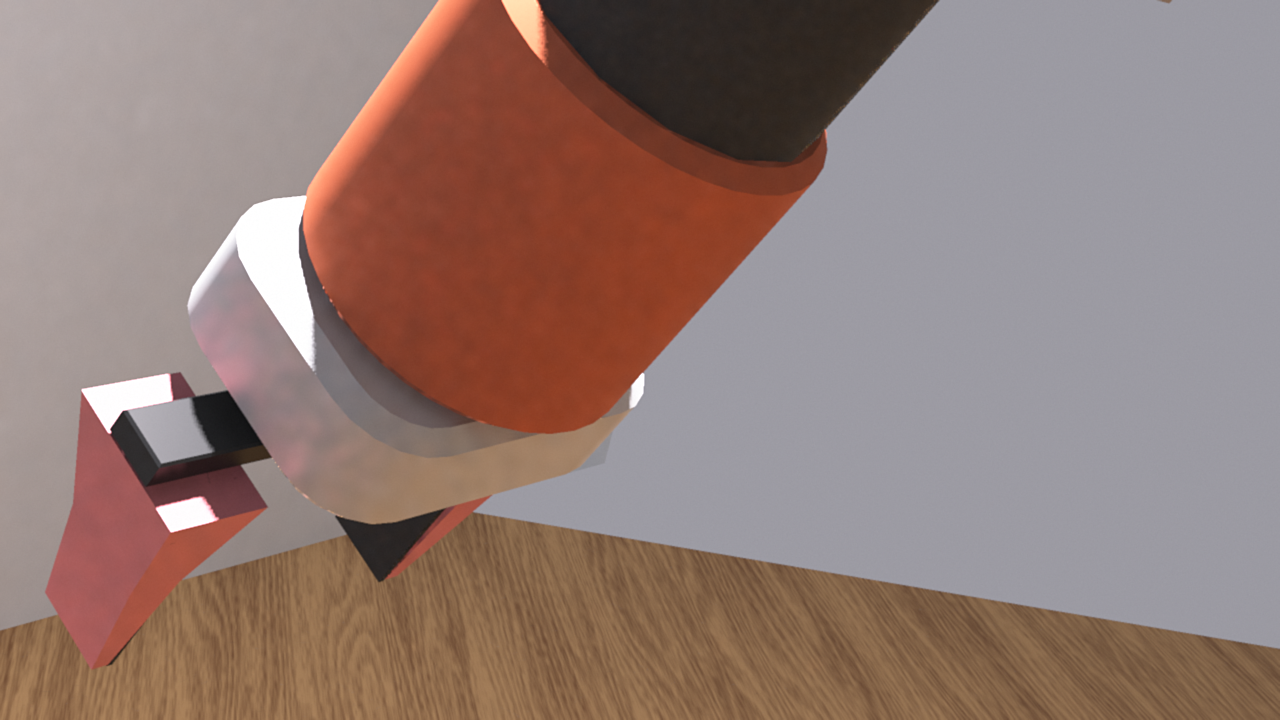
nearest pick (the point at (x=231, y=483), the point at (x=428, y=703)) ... the point at (x=231, y=483)
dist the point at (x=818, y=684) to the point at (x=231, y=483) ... 3.60 meters
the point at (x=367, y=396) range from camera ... 0.34 meters
